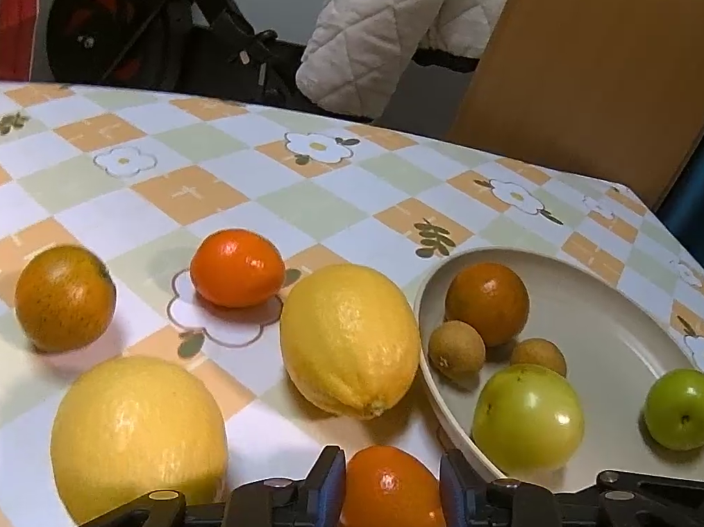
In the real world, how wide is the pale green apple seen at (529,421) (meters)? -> Looks like 0.046 m.
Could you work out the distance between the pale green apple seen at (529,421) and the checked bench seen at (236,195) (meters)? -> Roughly 0.227 m in a straight line.
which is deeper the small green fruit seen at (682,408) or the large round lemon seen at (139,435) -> That would be the small green fruit.
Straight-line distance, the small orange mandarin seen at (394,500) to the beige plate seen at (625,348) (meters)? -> They're about 0.227 m apart.
